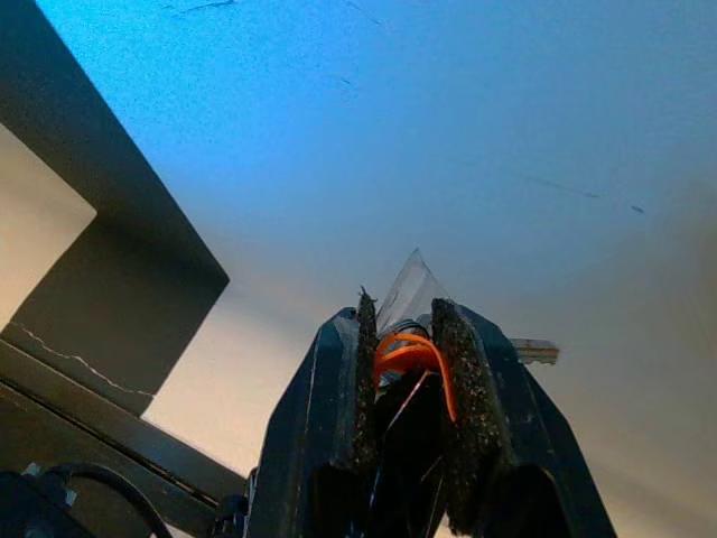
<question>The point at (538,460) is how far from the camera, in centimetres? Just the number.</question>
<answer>6</answer>
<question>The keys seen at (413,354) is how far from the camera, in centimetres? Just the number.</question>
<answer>9</answer>
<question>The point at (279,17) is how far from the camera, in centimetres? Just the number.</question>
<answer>20</answer>
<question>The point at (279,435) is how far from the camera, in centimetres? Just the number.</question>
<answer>7</answer>
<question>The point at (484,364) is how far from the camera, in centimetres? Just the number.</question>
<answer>8</answer>
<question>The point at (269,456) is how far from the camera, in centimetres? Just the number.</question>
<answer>7</answer>
